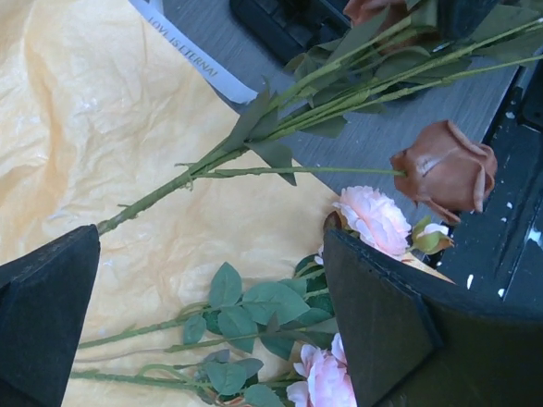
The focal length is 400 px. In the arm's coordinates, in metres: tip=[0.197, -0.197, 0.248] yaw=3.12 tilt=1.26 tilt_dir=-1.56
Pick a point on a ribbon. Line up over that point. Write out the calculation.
Ribbon: pixel (217, 76)
Going straight down, the gripper lands at: (229, 298)
Error right in the image: about -0.011 m
Error up in the image: about 0.246 m
Image right, in the arm's axes = (cos(yaw), sin(yaw)) = (cos(3.12), sin(3.12)) = (-1.000, 0.022)
Image up, in the arm's axes = (-sin(yaw), cos(yaw)) = (-0.022, -1.000)
Move = error right * image right + error up * image up = -0.011 * (-1.000, 0.022) + 0.246 * (-0.022, -1.000) = (0.006, -0.246) m
Target = tip + move = (0.197, -0.197) + (0.006, -0.246) = (0.203, -0.443) m
Distance to move = sqrt(0.006^2 + (-0.246)^2) = 0.246 m
Already lined up (within 0.02 m)? 0.246 >= 0.02, so no
